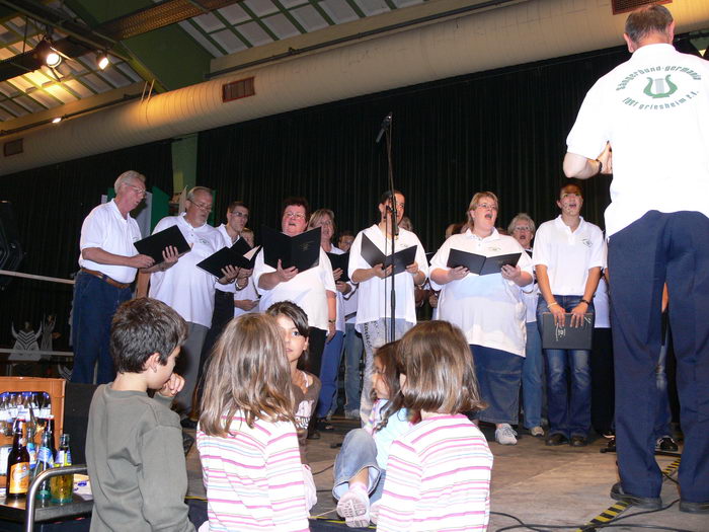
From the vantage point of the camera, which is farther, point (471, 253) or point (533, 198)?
point (533, 198)

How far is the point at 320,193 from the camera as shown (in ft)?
29.9

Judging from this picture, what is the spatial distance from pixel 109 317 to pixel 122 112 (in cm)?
670

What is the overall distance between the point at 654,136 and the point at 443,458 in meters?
1.30

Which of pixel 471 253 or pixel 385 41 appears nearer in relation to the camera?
pixel 471 253

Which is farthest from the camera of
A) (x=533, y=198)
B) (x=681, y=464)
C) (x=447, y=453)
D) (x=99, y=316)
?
(x=533, y=198)

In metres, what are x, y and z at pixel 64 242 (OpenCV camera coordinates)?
(-4.97, -0.40, 12.02)

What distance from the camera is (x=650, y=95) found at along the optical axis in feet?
7.27

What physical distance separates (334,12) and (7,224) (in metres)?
5.66

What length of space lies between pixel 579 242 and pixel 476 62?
357cm

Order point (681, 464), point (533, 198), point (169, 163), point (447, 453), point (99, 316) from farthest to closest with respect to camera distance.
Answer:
1. point (169, 163)
2. point (533, 198)
3. point (99, 316)
4. point (681, 464)
5. point (447, 453)

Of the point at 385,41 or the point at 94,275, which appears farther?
the point at 385,41

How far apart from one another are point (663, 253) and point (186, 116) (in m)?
7.71

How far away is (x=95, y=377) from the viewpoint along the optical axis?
4262 millimetres

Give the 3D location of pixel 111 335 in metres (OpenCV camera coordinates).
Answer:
(-0.65, 0.19, 1.87)

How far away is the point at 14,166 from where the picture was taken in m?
11.5

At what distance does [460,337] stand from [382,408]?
721 millimetres

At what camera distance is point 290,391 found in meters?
1.71

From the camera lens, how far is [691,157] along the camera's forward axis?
7.06ft

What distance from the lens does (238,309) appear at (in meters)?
5.32

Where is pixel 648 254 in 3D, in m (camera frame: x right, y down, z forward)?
(0.90, -0.03, 2.15)

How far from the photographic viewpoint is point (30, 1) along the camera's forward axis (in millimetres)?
7898

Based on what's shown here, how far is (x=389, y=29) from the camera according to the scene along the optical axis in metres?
8.16
